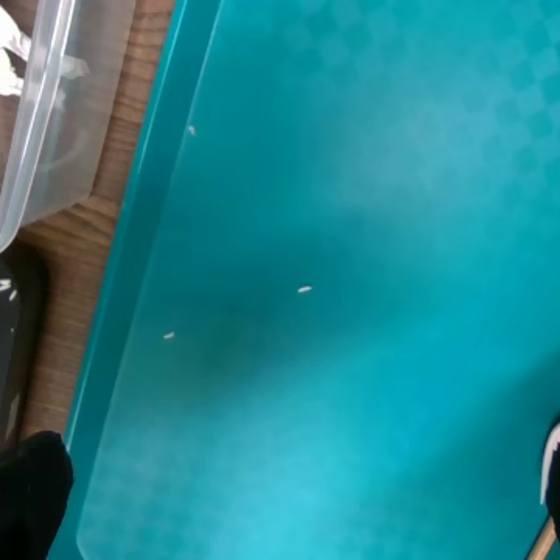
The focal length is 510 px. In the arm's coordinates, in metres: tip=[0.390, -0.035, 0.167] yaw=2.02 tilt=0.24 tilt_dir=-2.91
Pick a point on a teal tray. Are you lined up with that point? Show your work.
Teal tray: pixel (419, 157)
Going straight down, the gripper lands at: (291, 275)
Gap right in the image ≈ 0.063 m
Gap up in the image ≈ 0.060 m
Image right, in the arm's axes = (cos(yaw), sin(yaw)) = (cos(2.02), sin(2.02)) = (-0.434, 0.901)
Image up, in the arm's axes = (-sin(yaw), cos(yaw)) = (-0.901, -0.434)
Move = gap right · image right + gap up · image up = 0.063 · (-0.434, 0.901) + 0.060 · (-0.901, -0.434) = (-0.081, 0.031) m
Goal = tip + move = (0.390, -0.035) + (-0.081, 0.031) = (0.309, -0.004) m
Distance to move = √((-0.081)² + 0.031²) = 0.087 m
Lined up (within 0.02 m)? 0.087 ≥ 0.02, so no
